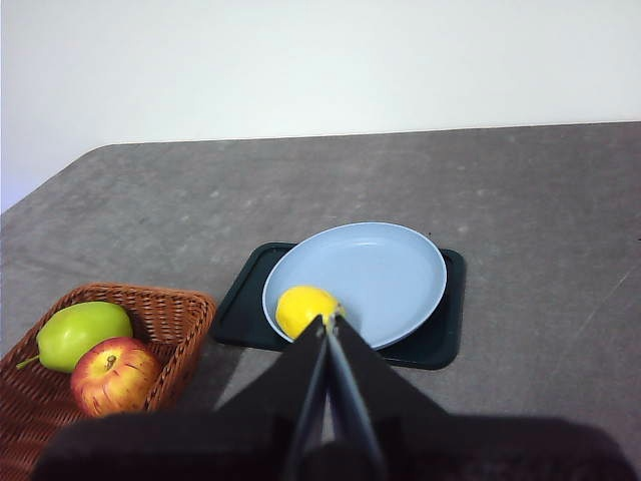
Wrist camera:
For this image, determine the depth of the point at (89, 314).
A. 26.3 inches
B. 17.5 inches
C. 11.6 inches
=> B
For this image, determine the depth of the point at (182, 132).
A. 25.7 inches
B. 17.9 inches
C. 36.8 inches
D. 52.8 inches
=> C
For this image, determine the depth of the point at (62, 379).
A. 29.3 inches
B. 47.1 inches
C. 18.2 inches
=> C
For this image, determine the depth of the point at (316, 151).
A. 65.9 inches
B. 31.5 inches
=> B
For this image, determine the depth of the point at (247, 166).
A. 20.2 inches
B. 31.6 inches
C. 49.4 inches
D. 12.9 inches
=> B
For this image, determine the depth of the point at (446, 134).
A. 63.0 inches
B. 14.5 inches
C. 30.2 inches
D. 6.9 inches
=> C
